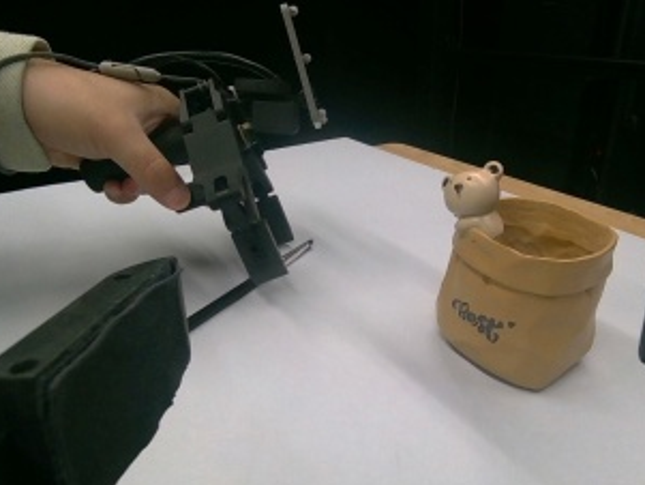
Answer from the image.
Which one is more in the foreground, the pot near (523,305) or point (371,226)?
pot near (523,305)
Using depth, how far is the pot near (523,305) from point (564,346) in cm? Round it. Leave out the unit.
3
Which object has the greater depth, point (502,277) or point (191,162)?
point (191,162)
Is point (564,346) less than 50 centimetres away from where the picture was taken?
Yes
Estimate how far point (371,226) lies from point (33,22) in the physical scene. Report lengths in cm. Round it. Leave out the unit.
87
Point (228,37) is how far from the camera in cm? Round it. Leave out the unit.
114
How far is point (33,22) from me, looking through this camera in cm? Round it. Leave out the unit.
93
